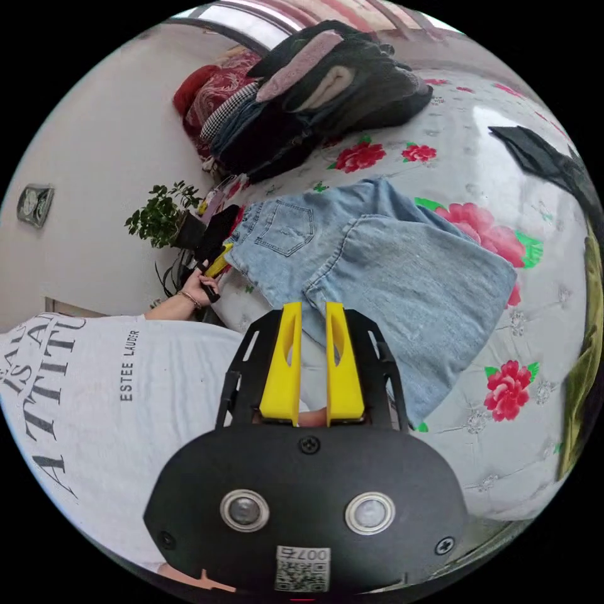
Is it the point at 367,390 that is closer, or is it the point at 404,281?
the point at 367,390

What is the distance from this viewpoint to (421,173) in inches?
9.53

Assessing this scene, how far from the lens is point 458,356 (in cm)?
15.9

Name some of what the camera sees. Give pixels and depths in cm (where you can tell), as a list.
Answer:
- potted plant (160,217): 63.8 cm
- light blue jeans (371,276)
- flowered bed (534,352)

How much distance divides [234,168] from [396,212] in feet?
2.180

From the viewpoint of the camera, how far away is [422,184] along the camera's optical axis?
24.0 cm

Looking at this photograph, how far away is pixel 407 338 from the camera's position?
0.199 m

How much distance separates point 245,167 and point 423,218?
2.213 feet

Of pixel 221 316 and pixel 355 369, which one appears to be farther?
pixel 221 316

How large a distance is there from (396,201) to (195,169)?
4.760ft

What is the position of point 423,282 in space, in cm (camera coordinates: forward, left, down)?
(20.2, -15.8, -3.6)

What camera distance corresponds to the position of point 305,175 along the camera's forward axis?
1.472 feet

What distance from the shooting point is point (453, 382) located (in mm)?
154

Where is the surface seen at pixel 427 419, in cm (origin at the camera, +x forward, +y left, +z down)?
(16.8, -15.8, 14.0)

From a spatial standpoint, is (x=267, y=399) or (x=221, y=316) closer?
(x=267, y=399)

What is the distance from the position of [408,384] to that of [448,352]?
0.063 meters

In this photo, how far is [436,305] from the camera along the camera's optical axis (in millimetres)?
188

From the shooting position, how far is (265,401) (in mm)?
63
